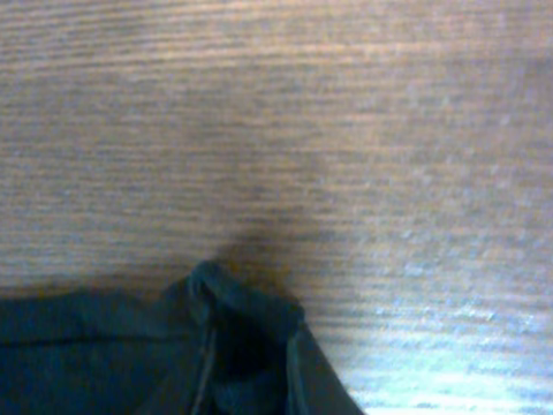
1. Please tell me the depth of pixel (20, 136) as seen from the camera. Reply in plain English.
Around 0.102 m.
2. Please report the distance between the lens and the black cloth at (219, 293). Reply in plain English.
0.098 m from the camera.
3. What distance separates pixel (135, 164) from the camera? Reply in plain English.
0.102 m or so.
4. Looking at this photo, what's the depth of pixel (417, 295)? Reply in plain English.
That's 0.100 m.
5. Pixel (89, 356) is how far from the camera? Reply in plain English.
0.101 m.
